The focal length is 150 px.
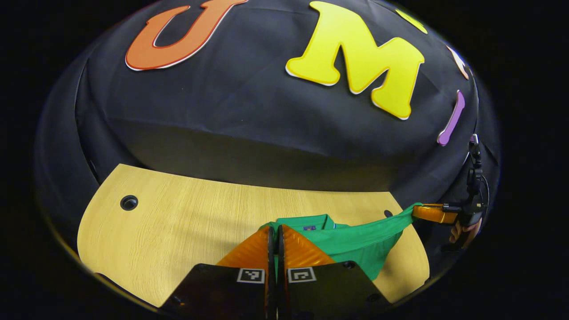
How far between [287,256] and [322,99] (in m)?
0.275

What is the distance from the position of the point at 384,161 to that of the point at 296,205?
1.105ft

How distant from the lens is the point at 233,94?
21.5 centimetres

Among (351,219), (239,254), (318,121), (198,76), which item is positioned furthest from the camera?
(351,219)

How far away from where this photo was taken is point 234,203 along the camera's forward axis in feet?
1.162

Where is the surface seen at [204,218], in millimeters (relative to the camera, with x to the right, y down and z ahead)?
(-198, 162, 290)

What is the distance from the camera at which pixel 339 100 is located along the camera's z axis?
244 millimetres

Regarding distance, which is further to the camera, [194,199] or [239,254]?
[194,199]

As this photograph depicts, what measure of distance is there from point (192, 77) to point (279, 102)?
0.178 metres

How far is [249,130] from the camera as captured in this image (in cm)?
27.1

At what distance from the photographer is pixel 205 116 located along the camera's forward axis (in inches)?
9.20

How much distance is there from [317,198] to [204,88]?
0.454m

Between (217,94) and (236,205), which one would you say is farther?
(236,205)

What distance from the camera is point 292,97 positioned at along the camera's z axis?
9.19 inches

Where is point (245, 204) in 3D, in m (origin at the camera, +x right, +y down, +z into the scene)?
(-0.103, 0.132, 0.360)

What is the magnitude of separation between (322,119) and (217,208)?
1.149 ft

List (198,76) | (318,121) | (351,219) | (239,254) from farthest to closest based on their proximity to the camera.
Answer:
(351,219), (318,121), (198,76), (239,254)

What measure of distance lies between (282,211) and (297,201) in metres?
0.063

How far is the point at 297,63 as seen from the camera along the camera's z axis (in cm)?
19.1

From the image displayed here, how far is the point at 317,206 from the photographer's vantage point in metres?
0.414

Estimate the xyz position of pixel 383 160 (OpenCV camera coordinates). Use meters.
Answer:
(0.332, -0.006, 0.389)

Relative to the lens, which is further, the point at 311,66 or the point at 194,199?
the point at 194,199

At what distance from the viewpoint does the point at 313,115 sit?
0.865ft
